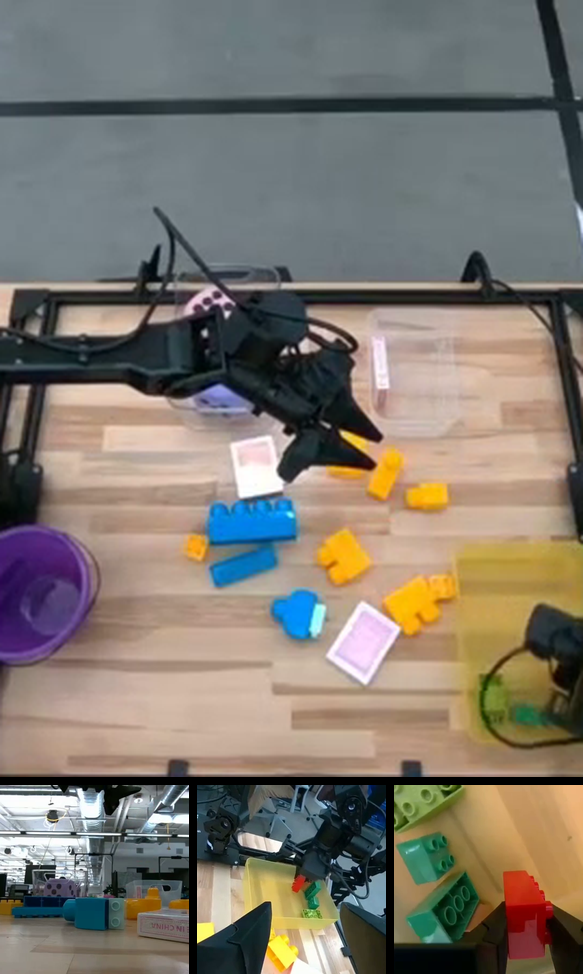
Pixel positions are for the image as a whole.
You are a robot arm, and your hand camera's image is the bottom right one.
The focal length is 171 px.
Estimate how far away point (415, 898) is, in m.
0.171
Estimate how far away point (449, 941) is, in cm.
10.5
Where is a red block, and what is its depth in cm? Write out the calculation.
Location: (523, 913)
Edges: (506, 915), (552, 912)
Size in the image = √((552 - 506)² + (915 - 912)²) = 46 px
Physical size ≈ 2.3 cm
Distance from the camera = focal length × physical size / size in the image = 171 × 2.3 / 46 = 8.5 cm
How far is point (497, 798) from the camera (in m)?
0.131
